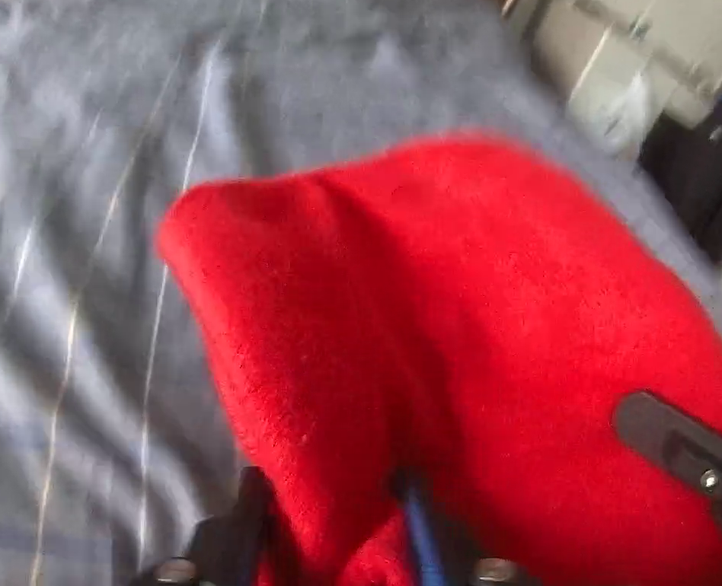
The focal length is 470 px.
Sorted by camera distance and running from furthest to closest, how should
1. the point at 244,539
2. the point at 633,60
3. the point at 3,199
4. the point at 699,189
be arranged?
the point at 699,189, the point at 633,60, the point at 3,199, the point at 244,539

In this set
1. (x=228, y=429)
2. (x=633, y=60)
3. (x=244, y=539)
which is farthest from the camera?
(x=633, y=60)

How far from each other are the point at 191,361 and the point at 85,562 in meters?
0.121

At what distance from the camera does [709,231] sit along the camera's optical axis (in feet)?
4.961

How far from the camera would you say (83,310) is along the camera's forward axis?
9.24 inches

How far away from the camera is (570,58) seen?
1338mm

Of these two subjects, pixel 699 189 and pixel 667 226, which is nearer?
pixel 667 226

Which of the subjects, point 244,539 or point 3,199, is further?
point 3,199

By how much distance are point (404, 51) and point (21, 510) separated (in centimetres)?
87.9

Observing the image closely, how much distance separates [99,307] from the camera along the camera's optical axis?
24.1cm

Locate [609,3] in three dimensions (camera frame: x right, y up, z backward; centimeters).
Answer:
(99.1, 119.0, -141.6)

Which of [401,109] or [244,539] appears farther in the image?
[401,109]

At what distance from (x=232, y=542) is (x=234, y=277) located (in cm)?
8.0

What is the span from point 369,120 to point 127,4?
2.011ft

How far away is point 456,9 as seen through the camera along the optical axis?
1122mm

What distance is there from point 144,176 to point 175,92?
0.601 ft

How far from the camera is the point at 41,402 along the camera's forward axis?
19.2 centimetres

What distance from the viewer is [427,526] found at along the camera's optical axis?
8.7cm

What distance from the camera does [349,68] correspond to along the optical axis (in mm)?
653

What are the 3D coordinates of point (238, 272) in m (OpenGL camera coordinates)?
(-0.037, 0.007, -0.138)

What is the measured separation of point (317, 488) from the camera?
0.101 m

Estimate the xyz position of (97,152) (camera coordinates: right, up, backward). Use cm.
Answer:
(-21.9, 12.7, -34.2)

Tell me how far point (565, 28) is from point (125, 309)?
5.542ft
